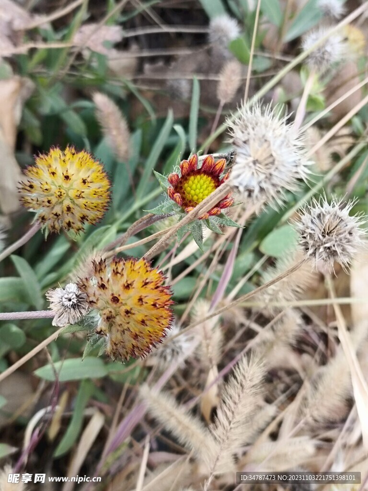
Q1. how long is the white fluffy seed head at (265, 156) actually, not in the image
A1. ~0.9 inches

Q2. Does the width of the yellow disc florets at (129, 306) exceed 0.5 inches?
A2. Yes

